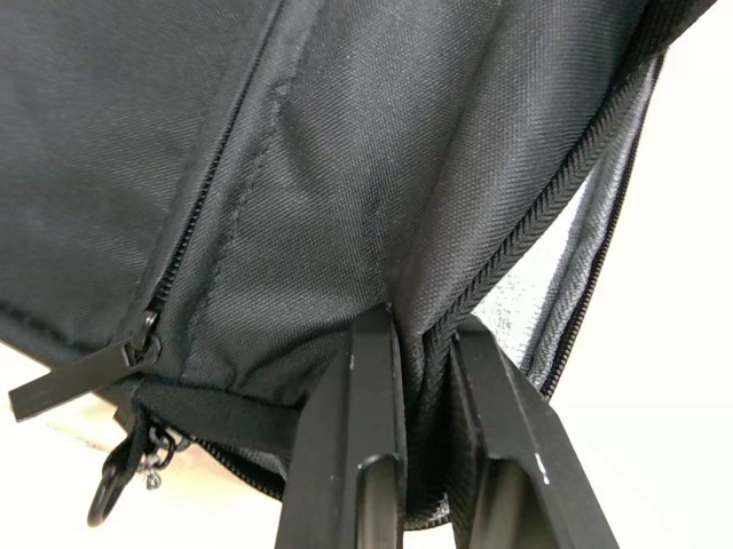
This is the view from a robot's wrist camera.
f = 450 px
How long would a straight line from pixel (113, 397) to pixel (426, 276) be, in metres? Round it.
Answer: 0.08 metres
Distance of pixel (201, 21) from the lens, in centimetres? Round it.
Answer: 12 centimetres
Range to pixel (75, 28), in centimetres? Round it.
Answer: 12 centimetres
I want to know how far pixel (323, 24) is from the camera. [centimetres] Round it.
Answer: 10 centimetres
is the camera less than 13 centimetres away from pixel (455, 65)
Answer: yes
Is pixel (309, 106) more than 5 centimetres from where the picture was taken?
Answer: yes
